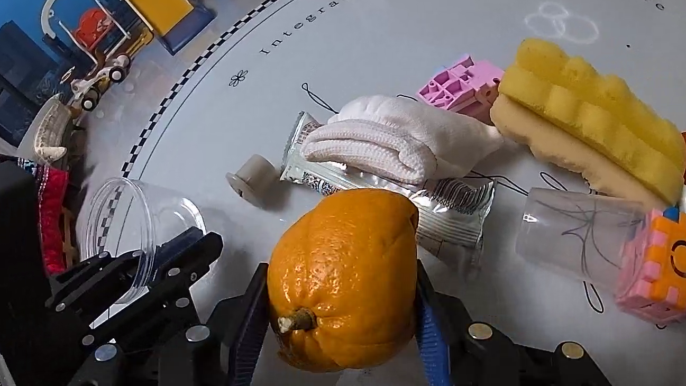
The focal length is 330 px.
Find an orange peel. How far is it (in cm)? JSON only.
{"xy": [345, 277], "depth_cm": 9.2}
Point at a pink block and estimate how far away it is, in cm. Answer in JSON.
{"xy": [461, 87], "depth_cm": 15.7}
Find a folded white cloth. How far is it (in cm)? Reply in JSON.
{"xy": [392, 140], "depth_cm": 12.3}
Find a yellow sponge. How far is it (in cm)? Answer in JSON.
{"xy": [593, 113], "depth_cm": 10.5}
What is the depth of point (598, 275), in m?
0.12
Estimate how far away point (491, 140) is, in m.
0.15
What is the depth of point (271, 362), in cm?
15.8
